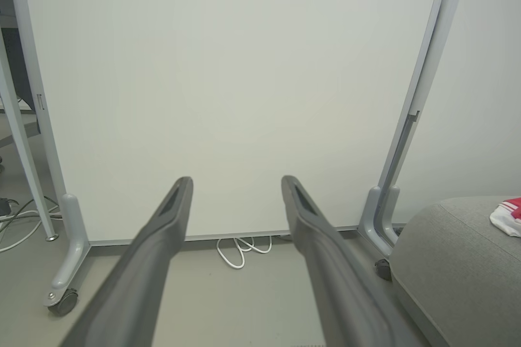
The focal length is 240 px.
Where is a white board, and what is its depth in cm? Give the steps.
Pixel: (230, 93)
Edges: (51, 121), (396, 121)
Size in pixels = 396 - 51 = 345 px
Actual size ≈ 96.1 cm
Distance from the camera = focal length * actual size / size in pixels = 240 * 96.1 / 345 = 66.9 cm
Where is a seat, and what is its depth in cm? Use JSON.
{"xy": [472, 276], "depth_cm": 42.5}
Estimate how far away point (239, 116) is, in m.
0.64
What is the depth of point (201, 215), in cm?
74.9
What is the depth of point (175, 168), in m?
0.67
